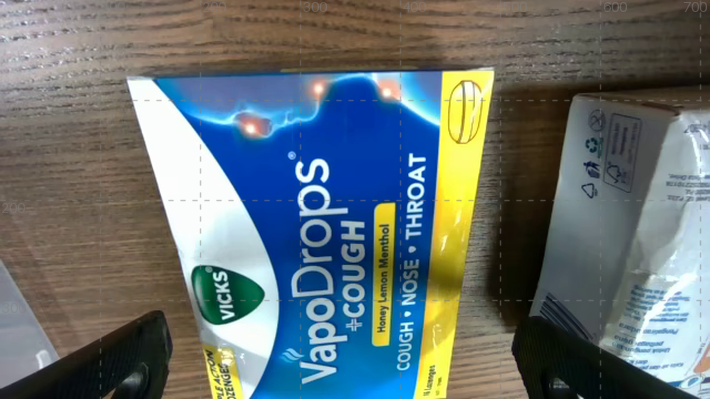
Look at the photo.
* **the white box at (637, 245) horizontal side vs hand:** right
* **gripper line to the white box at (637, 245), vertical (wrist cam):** up: 0.02 meters
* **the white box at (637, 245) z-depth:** 0.09 meters
